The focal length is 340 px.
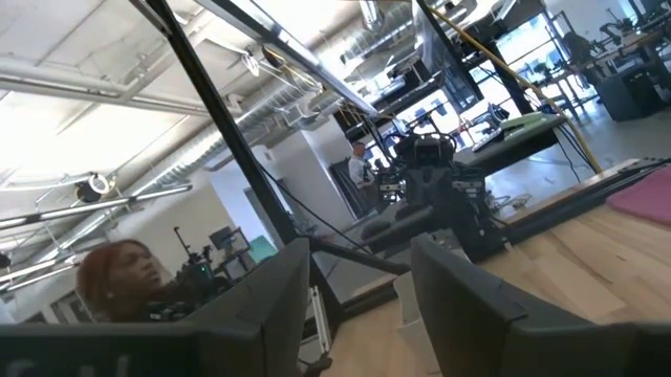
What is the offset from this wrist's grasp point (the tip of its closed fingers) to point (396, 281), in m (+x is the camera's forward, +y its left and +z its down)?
(0.524, -0.107, 0.152)

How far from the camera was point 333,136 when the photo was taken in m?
5.235

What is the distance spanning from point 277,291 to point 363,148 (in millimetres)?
5069

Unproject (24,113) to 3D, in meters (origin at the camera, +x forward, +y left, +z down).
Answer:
(2.928, 2.689, -0.667)

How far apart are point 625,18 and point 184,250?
247.98 inches

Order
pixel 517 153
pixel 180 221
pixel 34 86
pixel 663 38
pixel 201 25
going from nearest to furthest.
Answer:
pixel 517 153
pixel 34 86
pixel 201 25
pixel 663 38
pixel 180 221

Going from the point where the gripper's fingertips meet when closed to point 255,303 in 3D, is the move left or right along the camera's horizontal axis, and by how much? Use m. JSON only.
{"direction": "left", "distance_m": 0.025}

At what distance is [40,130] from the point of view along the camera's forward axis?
3166 millimetres

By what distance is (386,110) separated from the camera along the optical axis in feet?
16.390

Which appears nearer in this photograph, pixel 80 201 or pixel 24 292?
pixel 80 201

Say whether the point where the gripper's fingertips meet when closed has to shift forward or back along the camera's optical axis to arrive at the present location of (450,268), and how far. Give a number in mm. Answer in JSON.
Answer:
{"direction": "back", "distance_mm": 28}

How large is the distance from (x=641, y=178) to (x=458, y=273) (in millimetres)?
781

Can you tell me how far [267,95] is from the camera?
4.706 meters

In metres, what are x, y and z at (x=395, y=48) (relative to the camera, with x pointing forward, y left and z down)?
(4.929, -0.906, -2.062)

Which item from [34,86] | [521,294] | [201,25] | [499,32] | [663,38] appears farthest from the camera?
[499,32]

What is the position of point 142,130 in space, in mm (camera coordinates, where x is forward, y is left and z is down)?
(4061, 2304, -720)

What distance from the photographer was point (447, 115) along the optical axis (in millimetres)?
4685

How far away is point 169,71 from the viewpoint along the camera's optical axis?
3514 millimetres

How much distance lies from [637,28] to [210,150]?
543.0cm

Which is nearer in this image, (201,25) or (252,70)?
(201,25)

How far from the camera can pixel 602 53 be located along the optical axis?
4.012 meters

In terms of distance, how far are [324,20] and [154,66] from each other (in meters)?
1.912

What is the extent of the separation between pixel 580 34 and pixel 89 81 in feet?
17.407

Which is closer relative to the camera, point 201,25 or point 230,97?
point 201,25

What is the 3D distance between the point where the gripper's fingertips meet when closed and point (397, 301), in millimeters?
699

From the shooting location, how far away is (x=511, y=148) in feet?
3.257

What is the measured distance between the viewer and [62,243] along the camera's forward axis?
4630 millimetres
